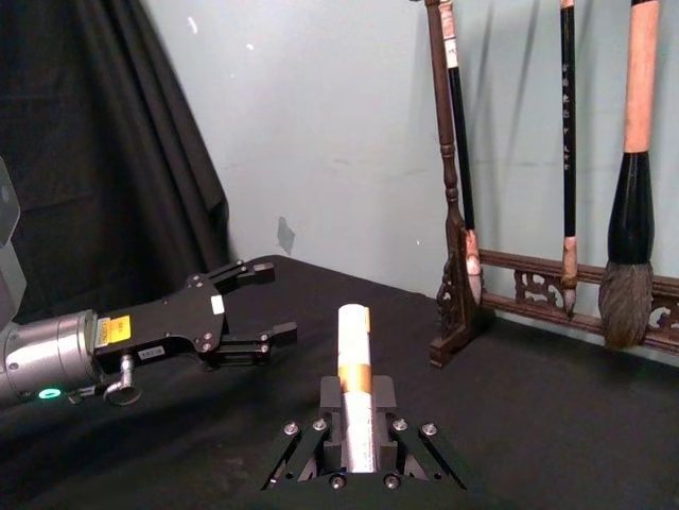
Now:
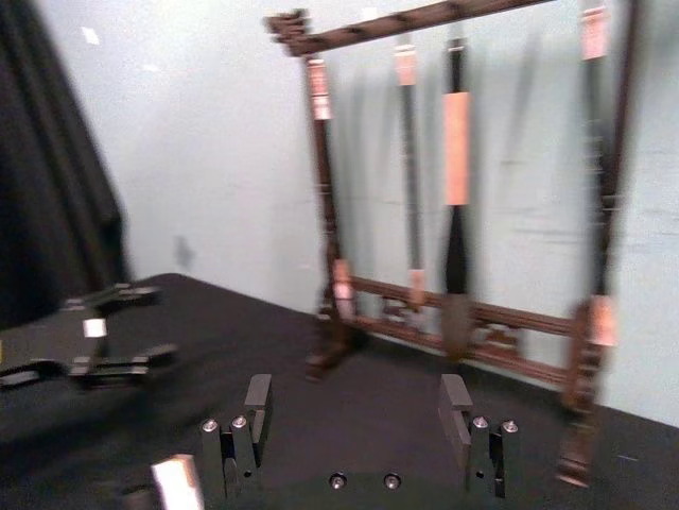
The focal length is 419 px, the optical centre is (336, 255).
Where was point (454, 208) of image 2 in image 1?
[637, 157]
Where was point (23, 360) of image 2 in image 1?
[153, 336]
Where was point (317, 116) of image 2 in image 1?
[449, 63]
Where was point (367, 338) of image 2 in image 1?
[494, 320]
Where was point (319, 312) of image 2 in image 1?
[442, 291]
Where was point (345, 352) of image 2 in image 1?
[469, 335]
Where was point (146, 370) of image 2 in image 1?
[266, 349]
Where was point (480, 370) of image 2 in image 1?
[644, 359]
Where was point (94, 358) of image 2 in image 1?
[217, 335]
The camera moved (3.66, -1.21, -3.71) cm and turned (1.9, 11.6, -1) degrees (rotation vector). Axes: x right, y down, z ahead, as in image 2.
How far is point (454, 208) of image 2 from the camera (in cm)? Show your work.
Same point in image 1: (637, 157)
Lens distortion: small
Without the rotation = (637, 157) rotated by (-1.9, -11.6, 1) degrees = (523, 185)
Disparity in x = 523 - 454 = 69 px
Pixels from centre = 523 - 336 = 187 px
Depth = (focal length * move right - pixels from centre * move ahead) / disparity = (419 * 3.66 - 187 * (-3.71)) / 69 = (1533.54 - (-693.77)) / 69 = 2227.31 / 69 = 32.3 cm
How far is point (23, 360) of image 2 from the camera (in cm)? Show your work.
Same point in image 1: (153, 336)
Lens distortion: small
Without the rotation = (153, 336) rotated by (-1.9, -11.6, 1) degrees = (37, 357)
Disparity in x = 37 - 23 = 14 px
Pixels from centre = 37 - 336 = -299 px
Depth = (focal length * move right - pixels from centre * move ahead) / disparity = (419 * 3.66 - (-299) * (-3.71)) / 14 = (1533.54 - 1109.29) / 14 = 424.25 / 14 = 30.3 cm
